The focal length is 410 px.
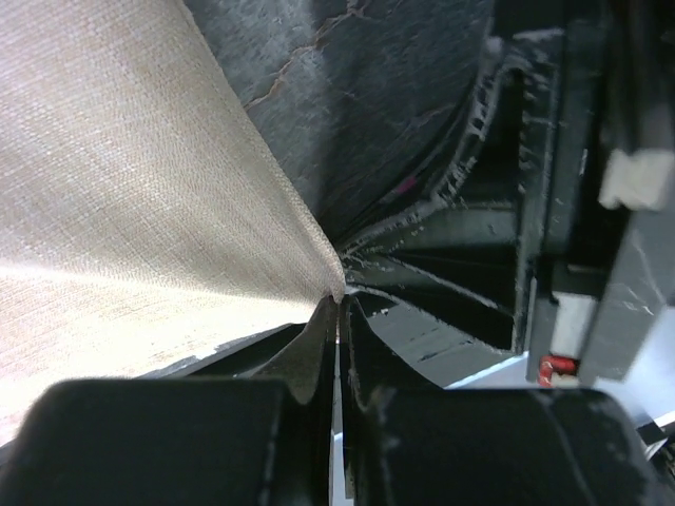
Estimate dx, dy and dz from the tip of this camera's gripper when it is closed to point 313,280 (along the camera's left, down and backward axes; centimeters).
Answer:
(1.0, -0.8, -1.2)

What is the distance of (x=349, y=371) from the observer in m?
0.086

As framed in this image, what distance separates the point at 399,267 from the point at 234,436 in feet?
0.382

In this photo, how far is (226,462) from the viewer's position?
0.098 feet

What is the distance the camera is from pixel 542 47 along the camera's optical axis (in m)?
0.061

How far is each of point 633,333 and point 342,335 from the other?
0.214 ft

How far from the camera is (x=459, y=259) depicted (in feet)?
0.421

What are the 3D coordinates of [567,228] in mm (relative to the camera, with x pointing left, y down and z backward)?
(-46, -5, -83)

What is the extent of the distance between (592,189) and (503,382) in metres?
0.283

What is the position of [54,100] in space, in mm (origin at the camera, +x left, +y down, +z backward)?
(79, -42, -112)

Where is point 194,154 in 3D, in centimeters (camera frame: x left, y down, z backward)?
(4.7, -3.2, -12.9)

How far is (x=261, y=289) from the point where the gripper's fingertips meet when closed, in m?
0.036

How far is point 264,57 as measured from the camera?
0.382 ft

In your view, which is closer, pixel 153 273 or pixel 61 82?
pixel 61 82

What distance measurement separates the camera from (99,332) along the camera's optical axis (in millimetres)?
168

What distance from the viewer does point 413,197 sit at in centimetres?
11.8

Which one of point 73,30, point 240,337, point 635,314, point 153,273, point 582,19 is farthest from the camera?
point 240,337

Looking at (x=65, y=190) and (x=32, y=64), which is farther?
(x=65, y=190)

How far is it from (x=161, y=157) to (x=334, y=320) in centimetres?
7.4

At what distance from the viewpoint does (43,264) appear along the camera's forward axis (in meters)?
0.141

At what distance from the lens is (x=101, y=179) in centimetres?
13.0

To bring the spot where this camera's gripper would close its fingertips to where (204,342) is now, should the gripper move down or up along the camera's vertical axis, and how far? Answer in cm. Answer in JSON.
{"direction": "down", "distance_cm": 2.2}

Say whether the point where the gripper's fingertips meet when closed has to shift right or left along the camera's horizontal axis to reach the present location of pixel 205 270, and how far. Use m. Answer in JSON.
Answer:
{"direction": "left", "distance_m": 0.051}

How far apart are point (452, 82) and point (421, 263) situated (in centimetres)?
6.2

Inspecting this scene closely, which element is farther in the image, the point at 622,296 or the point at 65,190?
the point at 65,190

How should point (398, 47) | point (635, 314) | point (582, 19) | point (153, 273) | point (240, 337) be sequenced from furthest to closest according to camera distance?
point (240, 337)
point (153, 273)
point (398, 47)
point (635, 314)
point (582, 19)

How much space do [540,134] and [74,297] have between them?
0.163 metres
